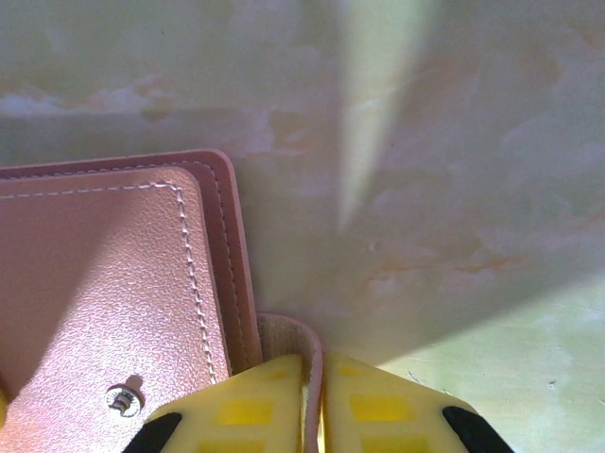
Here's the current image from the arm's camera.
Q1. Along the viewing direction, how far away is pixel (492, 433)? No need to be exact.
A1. 6 cm or so.

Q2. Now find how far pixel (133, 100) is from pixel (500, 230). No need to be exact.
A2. They're about 8 cm apart.

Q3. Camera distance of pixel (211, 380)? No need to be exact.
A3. Looks like 8 cm.

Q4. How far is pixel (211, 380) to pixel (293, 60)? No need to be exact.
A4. The distance is about 7 cm.

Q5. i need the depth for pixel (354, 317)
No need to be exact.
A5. 9 cm from the camera.

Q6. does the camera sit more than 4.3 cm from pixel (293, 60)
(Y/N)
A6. Y

